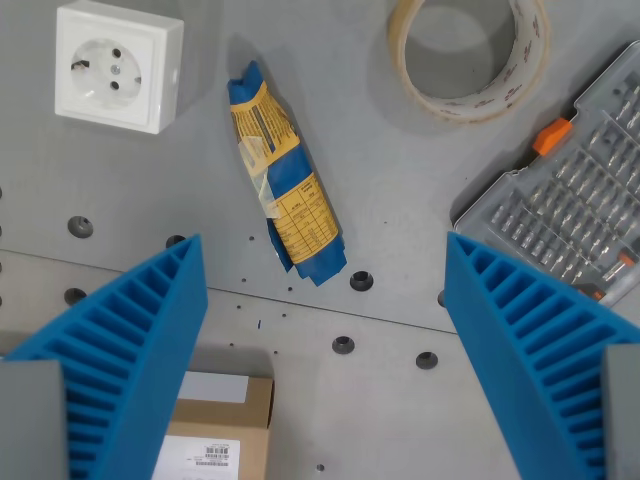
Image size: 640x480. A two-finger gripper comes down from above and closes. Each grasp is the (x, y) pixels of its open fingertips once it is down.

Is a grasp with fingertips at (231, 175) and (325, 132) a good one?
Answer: Yes

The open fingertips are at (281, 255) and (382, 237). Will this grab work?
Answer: No

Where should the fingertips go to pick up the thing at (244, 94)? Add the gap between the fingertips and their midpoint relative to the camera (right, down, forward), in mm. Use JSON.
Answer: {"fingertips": [[246, 190], [327, 160]], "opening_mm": 60, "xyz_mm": [-25, -49, 417]}

